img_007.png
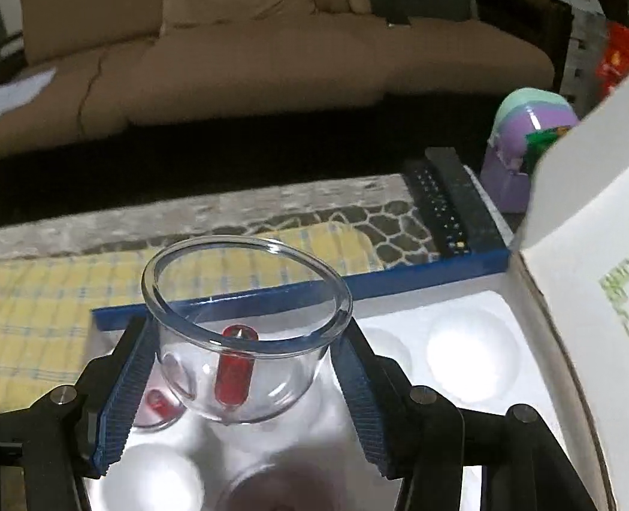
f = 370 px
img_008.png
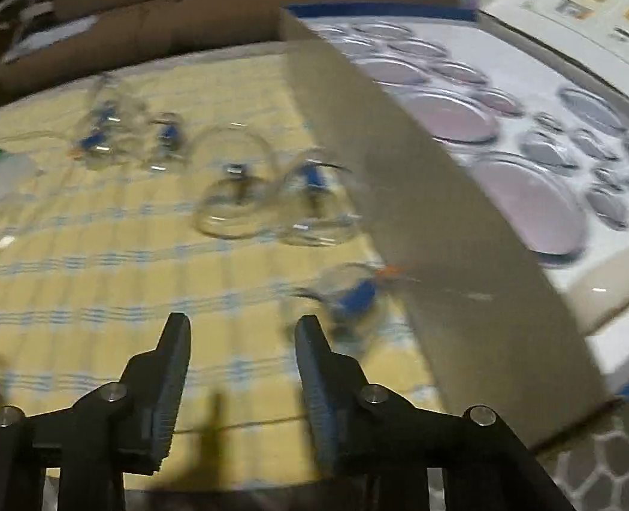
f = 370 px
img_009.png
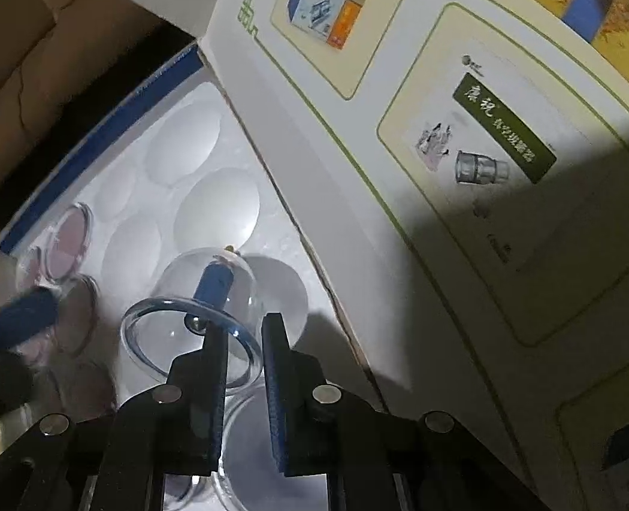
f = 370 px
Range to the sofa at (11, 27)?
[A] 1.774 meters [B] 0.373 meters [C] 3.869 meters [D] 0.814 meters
D
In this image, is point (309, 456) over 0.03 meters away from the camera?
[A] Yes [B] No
A
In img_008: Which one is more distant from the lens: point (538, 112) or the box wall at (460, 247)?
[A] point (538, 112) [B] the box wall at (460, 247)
A
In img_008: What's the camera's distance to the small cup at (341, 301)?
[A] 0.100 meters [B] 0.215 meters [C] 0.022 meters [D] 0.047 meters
B
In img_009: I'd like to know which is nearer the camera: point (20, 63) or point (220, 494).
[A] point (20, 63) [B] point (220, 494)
B
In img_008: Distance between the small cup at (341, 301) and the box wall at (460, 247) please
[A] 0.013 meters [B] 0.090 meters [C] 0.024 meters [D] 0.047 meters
B
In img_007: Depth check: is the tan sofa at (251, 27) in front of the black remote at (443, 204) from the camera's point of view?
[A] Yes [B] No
B
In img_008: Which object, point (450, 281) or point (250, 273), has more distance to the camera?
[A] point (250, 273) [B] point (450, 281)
A
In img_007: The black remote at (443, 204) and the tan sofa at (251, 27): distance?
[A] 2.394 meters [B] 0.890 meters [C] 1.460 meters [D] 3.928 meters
B
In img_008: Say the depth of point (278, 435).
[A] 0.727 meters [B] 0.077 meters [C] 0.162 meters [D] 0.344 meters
C
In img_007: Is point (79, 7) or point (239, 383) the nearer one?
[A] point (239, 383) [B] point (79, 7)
A
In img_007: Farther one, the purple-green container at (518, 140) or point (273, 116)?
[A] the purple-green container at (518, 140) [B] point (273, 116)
B
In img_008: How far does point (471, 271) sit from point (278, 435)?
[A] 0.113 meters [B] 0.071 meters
A
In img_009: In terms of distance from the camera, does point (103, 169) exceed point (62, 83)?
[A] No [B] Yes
A
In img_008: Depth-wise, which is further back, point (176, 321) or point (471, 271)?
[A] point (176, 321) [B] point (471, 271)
B
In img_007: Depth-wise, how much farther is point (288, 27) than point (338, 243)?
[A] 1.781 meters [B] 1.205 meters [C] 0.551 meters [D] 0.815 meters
C
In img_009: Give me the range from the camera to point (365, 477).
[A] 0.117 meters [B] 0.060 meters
B
